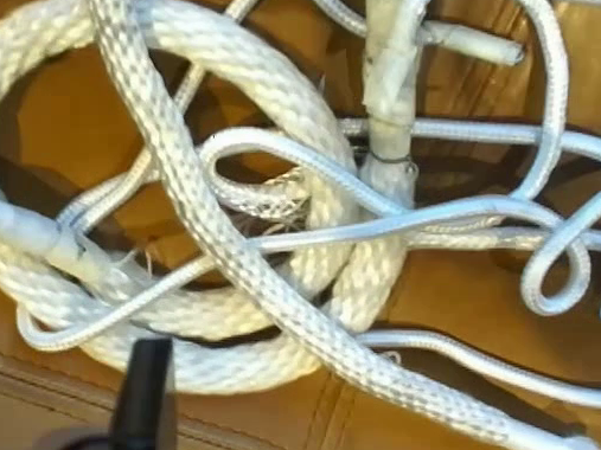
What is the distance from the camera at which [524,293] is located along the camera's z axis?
0.958ft

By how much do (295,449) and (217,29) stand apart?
15.5 cm

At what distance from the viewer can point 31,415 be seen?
0.979ft

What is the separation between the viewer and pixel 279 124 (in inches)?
11.00

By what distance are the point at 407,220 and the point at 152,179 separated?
0.283 feet

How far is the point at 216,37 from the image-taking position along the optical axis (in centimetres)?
26.7

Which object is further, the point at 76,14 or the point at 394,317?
the point at 394,317

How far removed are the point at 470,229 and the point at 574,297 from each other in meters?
0.042

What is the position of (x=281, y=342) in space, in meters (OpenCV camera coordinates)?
(-0.007, 0.042, 0.307)

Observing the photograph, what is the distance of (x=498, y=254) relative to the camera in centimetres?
29.7

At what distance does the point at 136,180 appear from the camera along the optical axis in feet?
0.962

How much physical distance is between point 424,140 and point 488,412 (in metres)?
0.097

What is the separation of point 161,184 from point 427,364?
0.114 meters

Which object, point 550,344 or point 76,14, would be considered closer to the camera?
point 76,14

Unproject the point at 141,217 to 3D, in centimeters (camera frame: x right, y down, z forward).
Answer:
(-5.5, -0.3, 30.0)

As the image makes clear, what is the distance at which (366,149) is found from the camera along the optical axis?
28.5 centimetres

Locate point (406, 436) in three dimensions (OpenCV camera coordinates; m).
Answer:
(0.039, 0.079, 0.320)

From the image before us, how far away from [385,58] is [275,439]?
146 mm

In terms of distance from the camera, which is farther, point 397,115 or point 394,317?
point 394,317

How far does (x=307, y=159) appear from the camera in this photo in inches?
10.76

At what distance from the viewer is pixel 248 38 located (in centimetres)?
26.9
